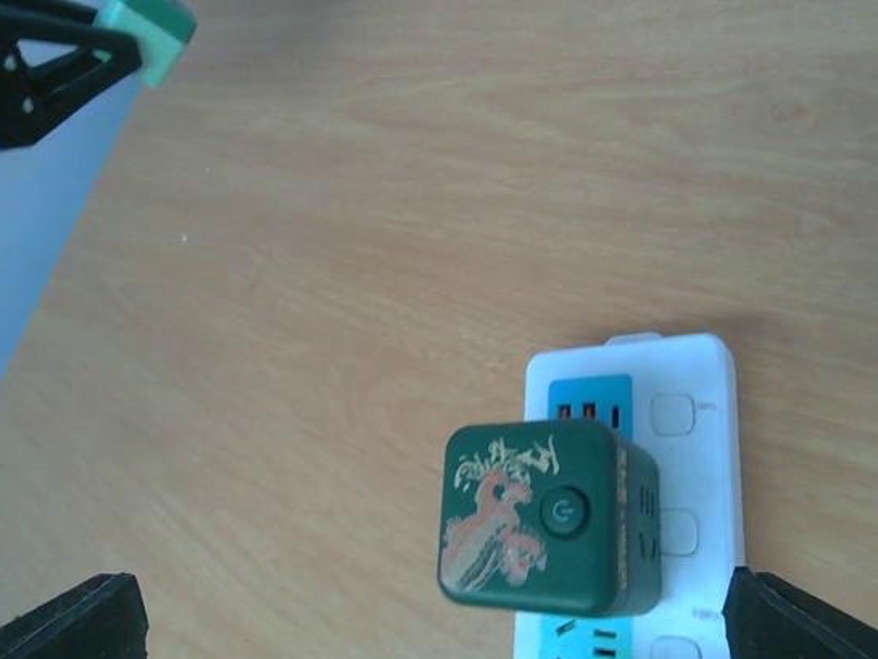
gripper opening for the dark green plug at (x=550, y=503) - 71 mm
